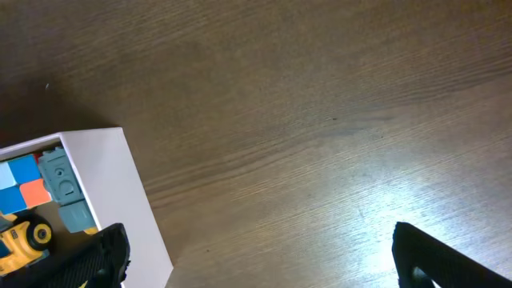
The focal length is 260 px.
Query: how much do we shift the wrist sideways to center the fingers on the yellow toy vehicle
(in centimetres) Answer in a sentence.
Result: Compared with the fingertips, the yellow toy vehicle sits off to the side by 24.2 cm to the left.
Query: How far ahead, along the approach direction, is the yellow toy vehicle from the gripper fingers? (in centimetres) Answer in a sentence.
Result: Measured along the approach axis, the fingertips are short of the yellow toy vehicle by 13.2 cm.
